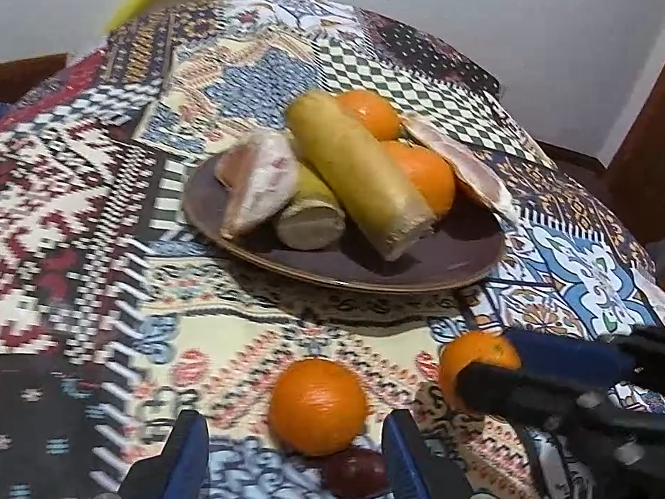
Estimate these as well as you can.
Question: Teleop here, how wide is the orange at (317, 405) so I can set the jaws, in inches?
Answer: Somewhere near 1.3 in.

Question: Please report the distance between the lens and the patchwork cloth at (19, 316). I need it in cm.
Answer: It's 16.2 cm away.

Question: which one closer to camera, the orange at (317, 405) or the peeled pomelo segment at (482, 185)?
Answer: The orange sits closer.

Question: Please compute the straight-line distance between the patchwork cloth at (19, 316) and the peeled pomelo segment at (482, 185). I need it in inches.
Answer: 9.8 in or so.

